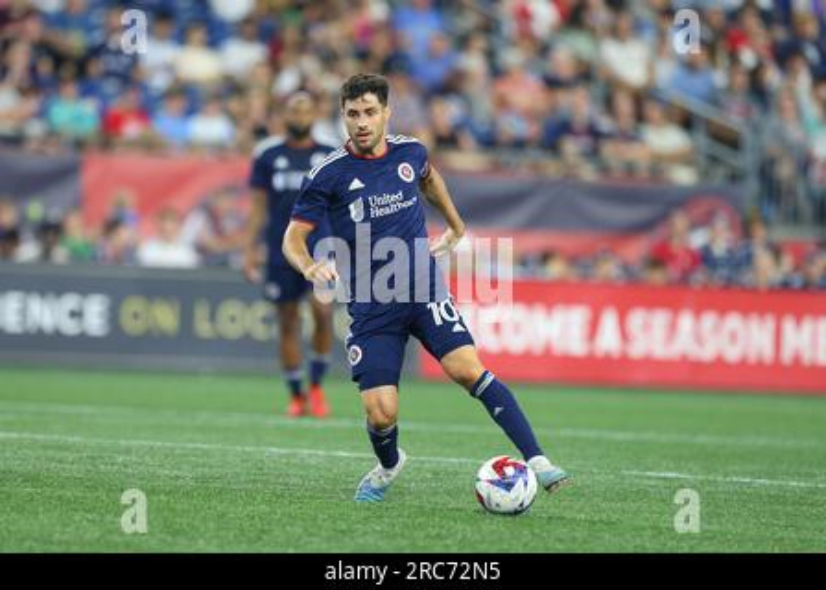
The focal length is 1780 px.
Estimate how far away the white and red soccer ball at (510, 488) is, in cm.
846.9
